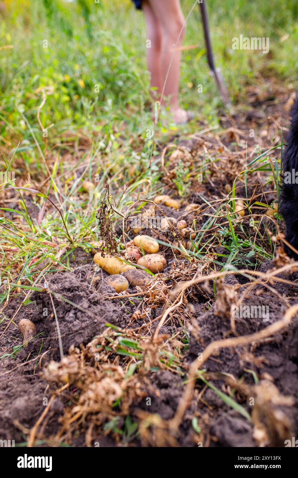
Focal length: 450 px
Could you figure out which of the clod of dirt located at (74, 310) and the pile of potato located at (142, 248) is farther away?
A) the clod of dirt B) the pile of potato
B
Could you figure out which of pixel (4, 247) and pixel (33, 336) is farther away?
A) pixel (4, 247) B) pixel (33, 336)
A
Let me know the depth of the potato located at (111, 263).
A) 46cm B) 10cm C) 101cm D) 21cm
C
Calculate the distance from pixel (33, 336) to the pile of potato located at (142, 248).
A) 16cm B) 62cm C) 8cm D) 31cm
D
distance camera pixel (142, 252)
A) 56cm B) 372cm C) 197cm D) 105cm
D
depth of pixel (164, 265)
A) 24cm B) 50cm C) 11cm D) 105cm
D
